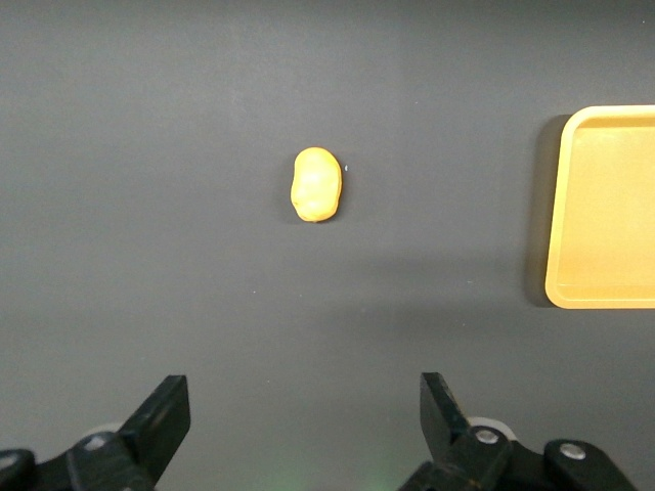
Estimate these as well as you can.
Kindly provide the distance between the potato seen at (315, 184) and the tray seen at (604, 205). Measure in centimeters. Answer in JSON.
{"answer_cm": 38.8}
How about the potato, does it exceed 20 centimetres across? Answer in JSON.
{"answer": false}
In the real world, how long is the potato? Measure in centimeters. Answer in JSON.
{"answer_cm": 9.6}
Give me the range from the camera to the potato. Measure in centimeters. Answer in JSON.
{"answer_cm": 49.6}
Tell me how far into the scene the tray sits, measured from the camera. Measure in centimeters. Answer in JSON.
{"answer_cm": 52.8}
